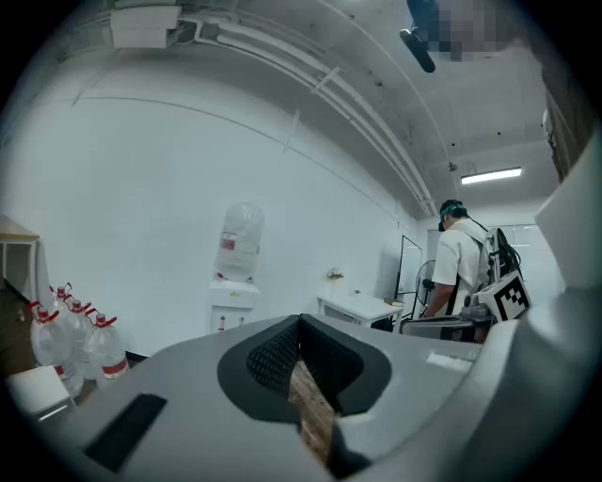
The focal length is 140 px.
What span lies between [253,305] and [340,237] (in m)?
1.213

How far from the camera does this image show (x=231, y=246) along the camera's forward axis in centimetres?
80.4

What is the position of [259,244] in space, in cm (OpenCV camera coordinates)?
(-28.0, 2.3, 94.0)

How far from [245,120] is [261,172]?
59.1cm

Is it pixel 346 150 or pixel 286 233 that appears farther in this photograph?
pixel 346 150

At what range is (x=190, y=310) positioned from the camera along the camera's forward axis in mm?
829

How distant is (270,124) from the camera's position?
47.96 inches

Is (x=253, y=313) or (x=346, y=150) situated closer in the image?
(x=253, y=313)

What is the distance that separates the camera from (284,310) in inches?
48.32

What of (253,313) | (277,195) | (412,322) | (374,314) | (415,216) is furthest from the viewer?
(415,216)

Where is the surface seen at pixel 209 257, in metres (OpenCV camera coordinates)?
(-0.666, 0.121, 0.934)

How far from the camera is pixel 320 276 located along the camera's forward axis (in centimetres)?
145.5

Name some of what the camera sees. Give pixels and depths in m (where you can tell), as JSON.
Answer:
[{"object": "white wall", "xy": [169, 216], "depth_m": 0.792}, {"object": "ceiling tube", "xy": [492, 175]}]

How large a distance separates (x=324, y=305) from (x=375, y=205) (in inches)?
68.43

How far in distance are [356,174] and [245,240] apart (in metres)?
1.848

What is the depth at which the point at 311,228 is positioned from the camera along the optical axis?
1.424m

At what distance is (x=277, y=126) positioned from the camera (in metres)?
1.264

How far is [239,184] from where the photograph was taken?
1069mm
